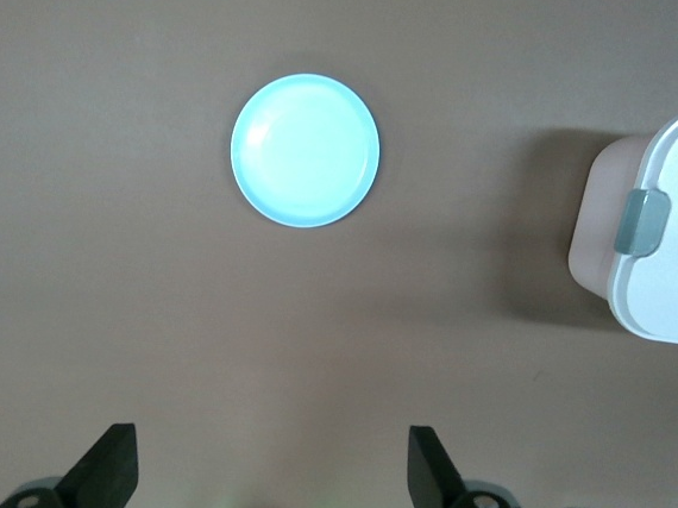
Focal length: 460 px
true width of the blue plate	18.5 cm
